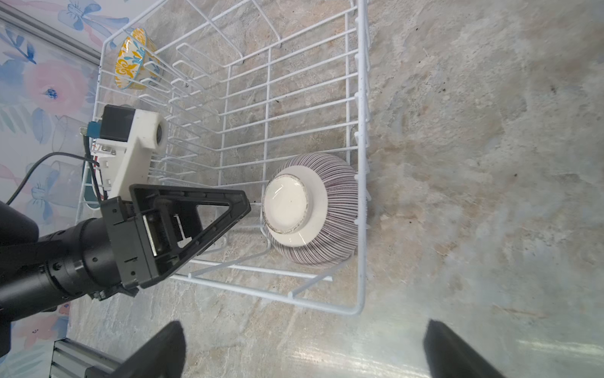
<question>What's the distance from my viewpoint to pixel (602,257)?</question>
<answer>17.4 cm</answer>
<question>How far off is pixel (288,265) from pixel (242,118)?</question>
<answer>21.9 cm</answer>
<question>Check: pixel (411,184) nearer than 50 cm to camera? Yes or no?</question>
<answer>yes</answer>
